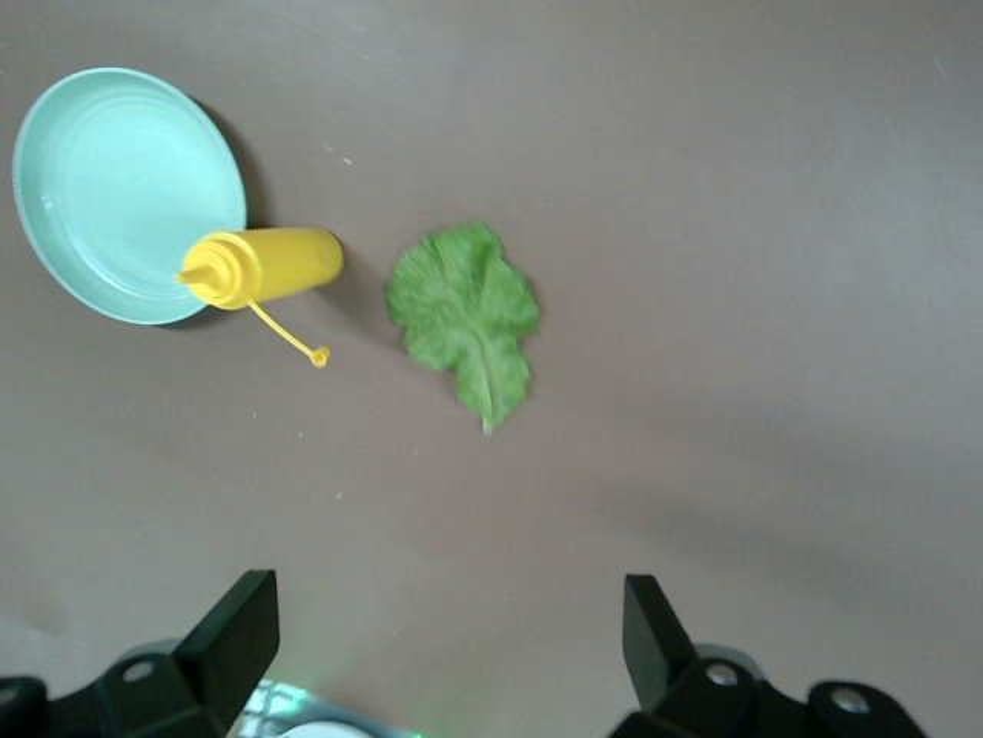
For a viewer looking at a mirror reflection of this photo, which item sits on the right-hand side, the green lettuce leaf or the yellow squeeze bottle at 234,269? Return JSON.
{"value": "the yellow squeeze bottle"}
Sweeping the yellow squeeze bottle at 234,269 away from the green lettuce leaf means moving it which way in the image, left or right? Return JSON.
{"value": "left"}
